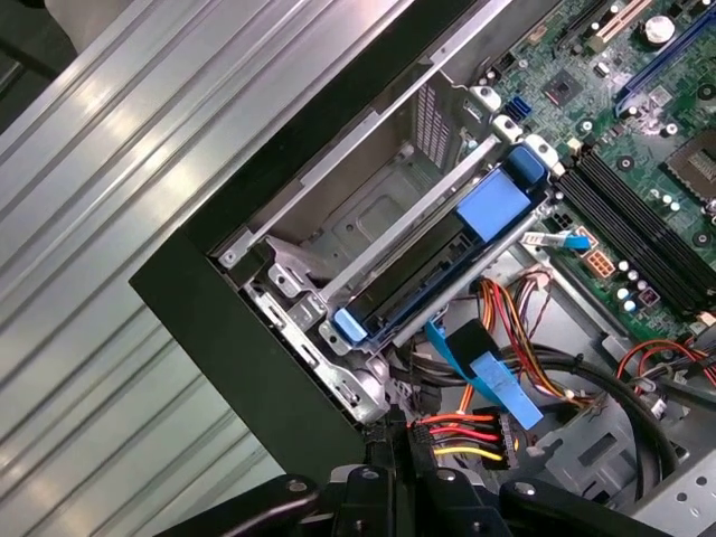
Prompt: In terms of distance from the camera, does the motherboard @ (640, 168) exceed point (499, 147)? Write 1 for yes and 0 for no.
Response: 1

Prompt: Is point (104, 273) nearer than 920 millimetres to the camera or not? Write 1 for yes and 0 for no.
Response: 1

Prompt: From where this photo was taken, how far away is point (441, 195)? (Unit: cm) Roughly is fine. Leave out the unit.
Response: 20

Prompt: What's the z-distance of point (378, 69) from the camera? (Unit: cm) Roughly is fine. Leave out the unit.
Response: 19

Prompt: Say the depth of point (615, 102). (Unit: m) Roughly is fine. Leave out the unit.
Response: 0.32

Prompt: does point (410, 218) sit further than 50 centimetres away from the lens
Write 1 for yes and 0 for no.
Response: 0

